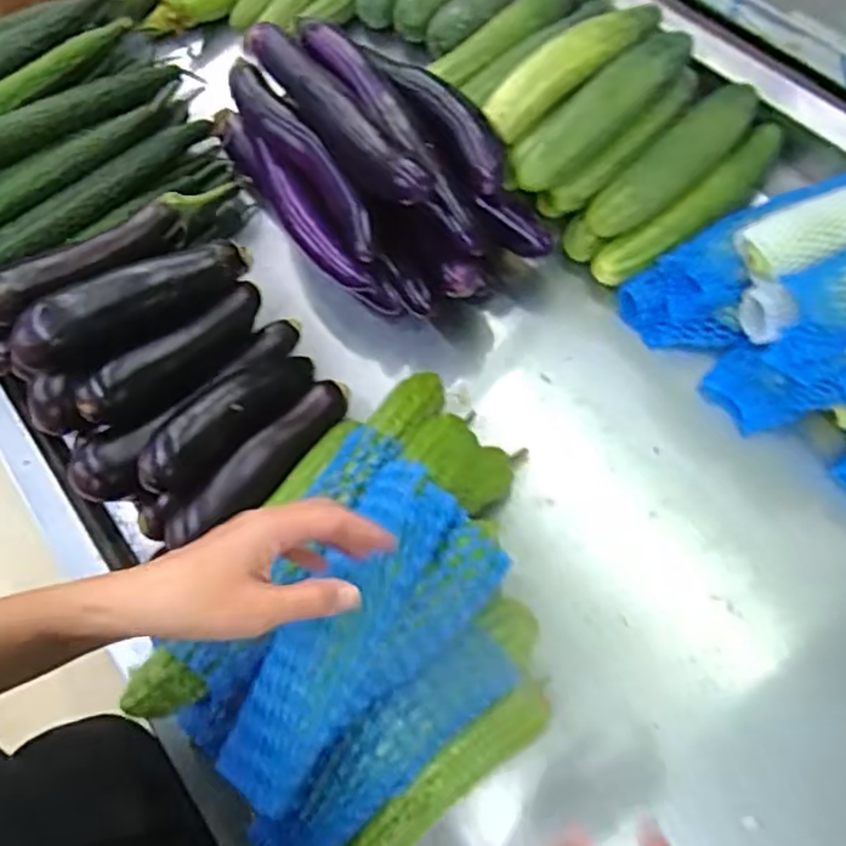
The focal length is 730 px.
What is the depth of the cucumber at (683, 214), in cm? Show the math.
Edges: (595, 281), (782, 136)
Physical size ≈ 23.7 cm
Size in the image = √((782 − 595)² + (281 − 136)²) = 237 px
Depth = focal length × physical size ÷ size in the image = 730 × 23.7 ÷ 237 = 73.0 cm
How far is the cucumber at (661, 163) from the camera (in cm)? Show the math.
Edges: (595, 237), (753, 92)
Physical size ≈ 20.5 cm
Size in the image = √((753 − 595)² + (237 − 92)²) = 214 px
Depth = focal length × physical size ÷ size in the image = 730 × 20.5 ÷ 214 = 69.9 cm
